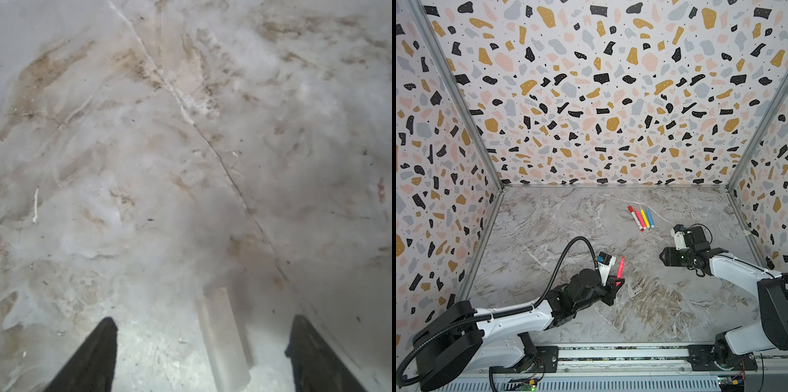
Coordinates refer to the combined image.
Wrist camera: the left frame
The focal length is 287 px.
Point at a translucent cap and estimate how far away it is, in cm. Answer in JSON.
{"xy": [223, 340], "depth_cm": 12.9}
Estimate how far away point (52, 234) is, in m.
0.16
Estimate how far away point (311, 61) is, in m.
0.13
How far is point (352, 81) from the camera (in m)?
0.12
